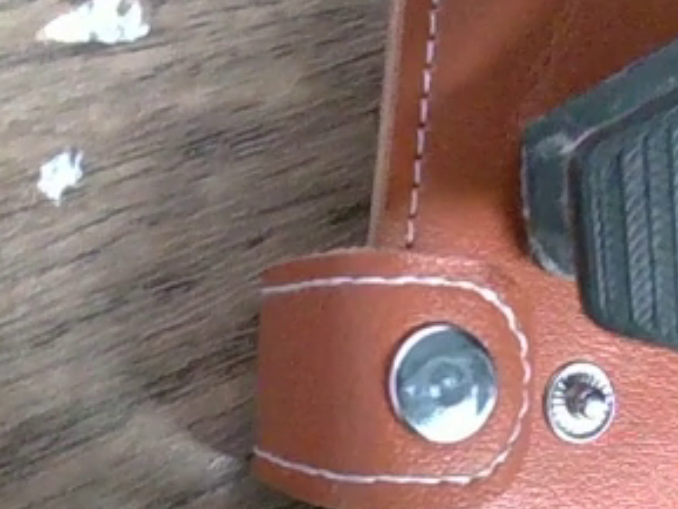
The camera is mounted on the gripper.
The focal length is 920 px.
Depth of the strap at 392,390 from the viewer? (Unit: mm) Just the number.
75

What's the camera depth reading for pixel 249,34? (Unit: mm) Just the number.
102

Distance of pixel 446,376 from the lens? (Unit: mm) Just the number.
76

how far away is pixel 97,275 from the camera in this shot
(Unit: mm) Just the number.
92

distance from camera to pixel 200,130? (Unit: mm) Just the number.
99

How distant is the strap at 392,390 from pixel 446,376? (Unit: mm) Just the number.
5

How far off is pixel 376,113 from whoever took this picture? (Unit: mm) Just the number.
109

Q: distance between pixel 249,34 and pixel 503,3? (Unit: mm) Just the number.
27

